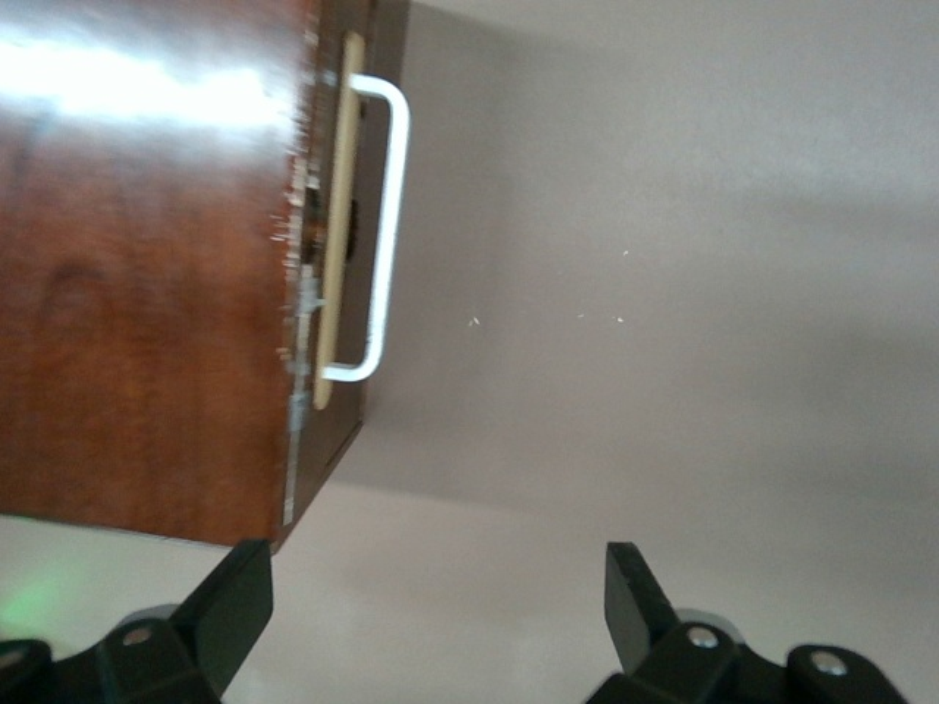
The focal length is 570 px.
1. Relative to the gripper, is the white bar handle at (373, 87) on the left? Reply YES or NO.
YES
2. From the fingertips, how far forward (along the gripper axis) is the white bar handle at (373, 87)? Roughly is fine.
approximately 15 centimetres
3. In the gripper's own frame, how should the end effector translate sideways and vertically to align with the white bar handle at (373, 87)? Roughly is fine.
4 centimetres left and 19 centimetres up
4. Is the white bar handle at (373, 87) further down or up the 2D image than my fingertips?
up
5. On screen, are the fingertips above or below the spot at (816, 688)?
above
